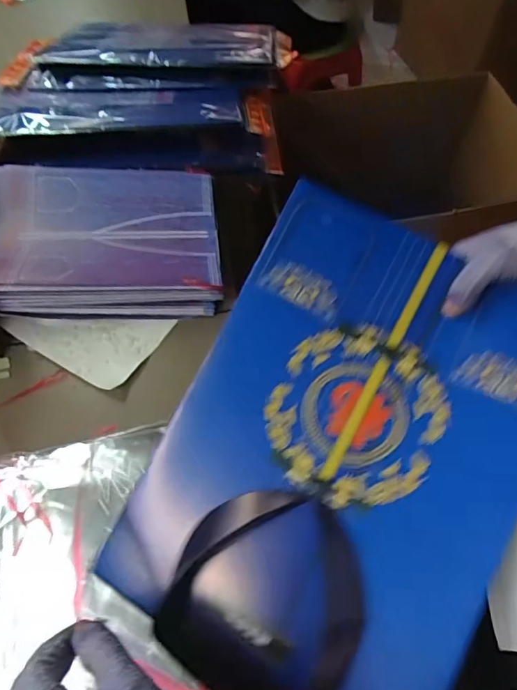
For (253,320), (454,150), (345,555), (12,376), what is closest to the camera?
(345,555)

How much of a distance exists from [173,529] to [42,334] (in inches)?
13.41

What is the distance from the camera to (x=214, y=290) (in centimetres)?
61.2

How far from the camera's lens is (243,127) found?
705 mm

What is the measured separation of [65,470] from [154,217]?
356 mm

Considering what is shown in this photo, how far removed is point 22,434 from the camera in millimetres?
578

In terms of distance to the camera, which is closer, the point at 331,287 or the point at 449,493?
the point at 449,493

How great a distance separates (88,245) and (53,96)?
326 millimetres

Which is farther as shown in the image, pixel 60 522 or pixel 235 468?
pixel 60 522

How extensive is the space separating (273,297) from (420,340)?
0.440ft

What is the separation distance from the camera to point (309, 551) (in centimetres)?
37.6

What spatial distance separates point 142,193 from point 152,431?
1.152 ft

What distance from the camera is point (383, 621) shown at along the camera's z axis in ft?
1.141

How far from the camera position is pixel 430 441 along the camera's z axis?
36.0cm

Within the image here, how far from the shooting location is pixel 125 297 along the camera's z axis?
59.9 cm

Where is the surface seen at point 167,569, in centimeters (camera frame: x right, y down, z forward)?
(-7.3, 18.7, 40.9)

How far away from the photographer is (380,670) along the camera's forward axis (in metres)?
0.337

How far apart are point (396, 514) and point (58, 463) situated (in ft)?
1.244

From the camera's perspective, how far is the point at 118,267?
2.002ft

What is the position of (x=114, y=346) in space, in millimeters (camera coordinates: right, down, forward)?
(-180, 0, 616)

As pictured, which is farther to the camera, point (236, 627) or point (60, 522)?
point (60, 522)

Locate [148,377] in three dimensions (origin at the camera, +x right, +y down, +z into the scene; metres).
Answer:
(-0.134, 0.039, 0.600)

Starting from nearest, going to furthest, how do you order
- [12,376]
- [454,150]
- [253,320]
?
[253,320] < [12,376] < [454,150]
